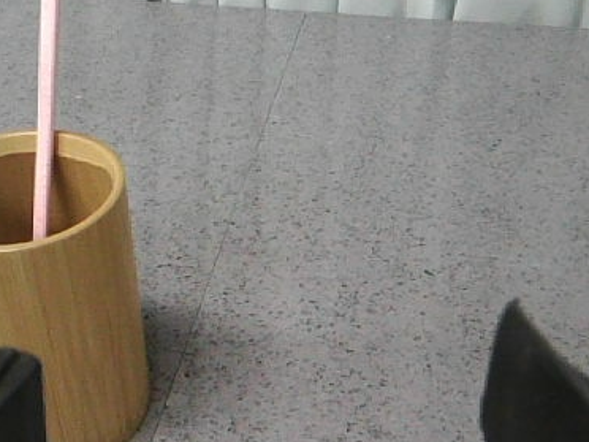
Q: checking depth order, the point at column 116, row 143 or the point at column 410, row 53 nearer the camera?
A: Going with the point at column 116, row 143.
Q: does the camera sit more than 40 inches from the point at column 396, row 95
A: No.
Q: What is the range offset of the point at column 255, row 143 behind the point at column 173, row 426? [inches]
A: by 7.7 inches
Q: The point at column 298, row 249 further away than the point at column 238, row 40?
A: No.
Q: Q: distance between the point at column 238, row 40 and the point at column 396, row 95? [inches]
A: Best guess: 6.5 inches.
